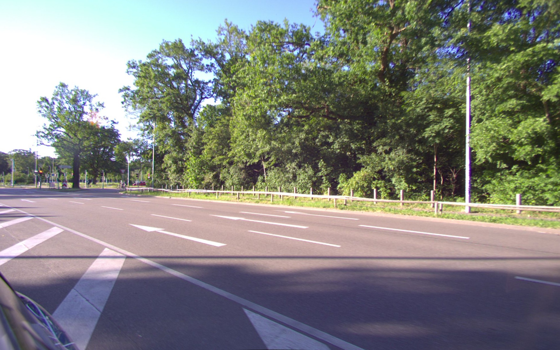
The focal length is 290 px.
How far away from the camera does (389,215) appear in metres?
12.7

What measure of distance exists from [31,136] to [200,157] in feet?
102

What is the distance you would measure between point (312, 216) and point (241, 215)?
2.93 m

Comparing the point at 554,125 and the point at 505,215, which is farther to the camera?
the point at 505,215

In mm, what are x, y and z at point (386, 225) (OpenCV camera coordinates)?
(3686, 1652, 9653)

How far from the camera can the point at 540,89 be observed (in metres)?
13.8

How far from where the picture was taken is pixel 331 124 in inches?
991

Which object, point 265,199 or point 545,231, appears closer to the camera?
point 545,231

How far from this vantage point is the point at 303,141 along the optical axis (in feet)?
82.1

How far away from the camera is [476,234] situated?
8.11 meters

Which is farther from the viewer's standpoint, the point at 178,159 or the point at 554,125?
the point at 178,159

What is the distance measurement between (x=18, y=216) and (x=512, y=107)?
21.3 meters

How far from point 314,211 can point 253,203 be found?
4.84m

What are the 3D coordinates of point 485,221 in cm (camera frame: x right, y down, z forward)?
(752, 166, 1043)

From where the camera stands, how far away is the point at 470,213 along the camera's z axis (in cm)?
1340

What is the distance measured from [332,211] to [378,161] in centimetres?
593

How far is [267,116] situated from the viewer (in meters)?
27.1

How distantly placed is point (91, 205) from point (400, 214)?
17.1 m

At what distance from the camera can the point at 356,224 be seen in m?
9.85

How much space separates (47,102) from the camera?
46725 millimetres

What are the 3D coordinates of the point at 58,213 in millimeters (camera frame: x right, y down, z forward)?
(-9923, 1751, 13277)

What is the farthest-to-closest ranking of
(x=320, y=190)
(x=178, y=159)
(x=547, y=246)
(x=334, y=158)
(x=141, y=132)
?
(x=141, y=132) > (x=178, y=159) > (x=334, y=158) > (x=320, y=190) > (x=547, y=246)

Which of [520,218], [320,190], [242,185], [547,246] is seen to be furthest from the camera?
[242,185]
